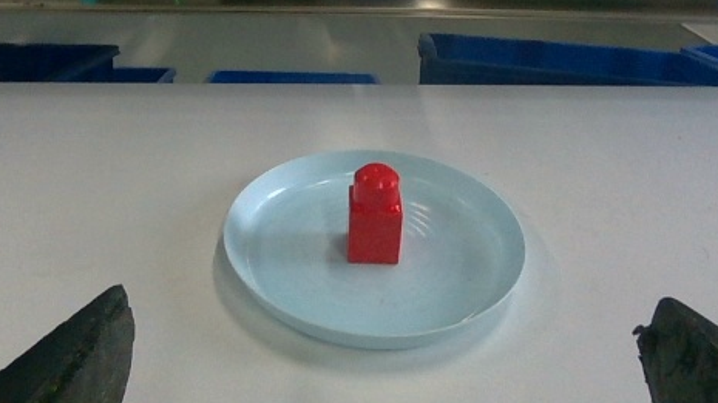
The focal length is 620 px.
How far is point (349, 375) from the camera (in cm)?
30.4
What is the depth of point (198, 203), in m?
0.424
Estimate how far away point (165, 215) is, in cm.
41.3
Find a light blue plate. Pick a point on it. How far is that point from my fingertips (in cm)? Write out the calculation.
Where the fingertips would meet: at (384, 309), depth ≈ 10.1 cm
Light blue plate: at (292, 267), depth ≈ 36.7 cm
Ahead = object depth − fingertip depth = 36.7 − 10.1 = 26.6 cm
Right of the fingertips ≈ -3.1 cm
Down from the fingertips ≈ 3.5 cm
Total distance = √(ahead² + right² + down²) = √(26.6² + (-3.1)² + 3.5²) = 27.0 cm
